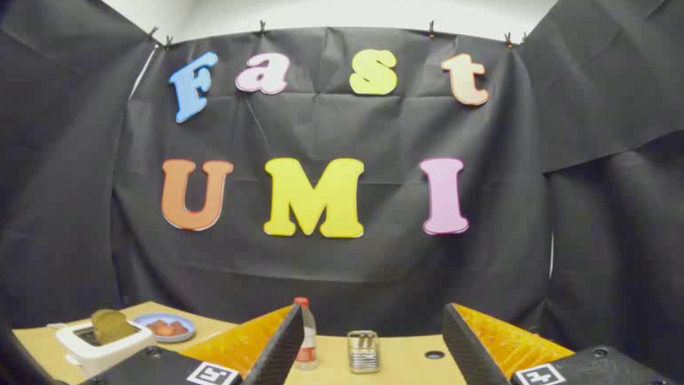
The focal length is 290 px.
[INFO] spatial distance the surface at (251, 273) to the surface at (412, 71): 111.0 cm
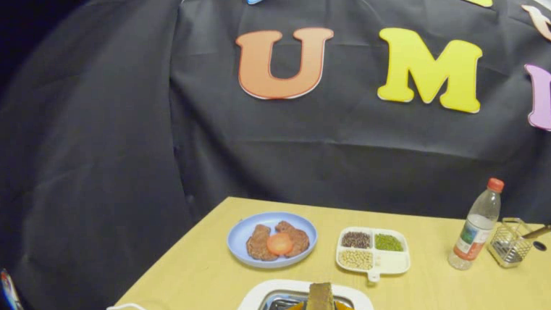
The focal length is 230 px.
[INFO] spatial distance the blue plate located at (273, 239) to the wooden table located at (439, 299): 37.0 cm
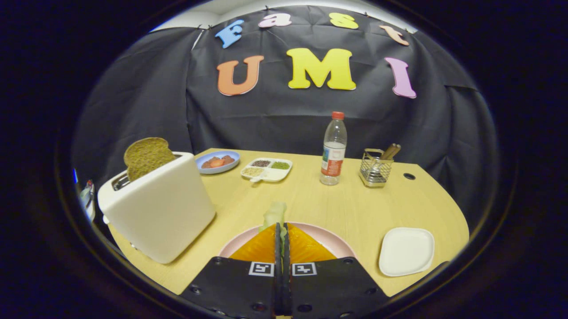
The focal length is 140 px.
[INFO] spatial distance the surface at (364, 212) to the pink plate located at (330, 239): 14.2 cm
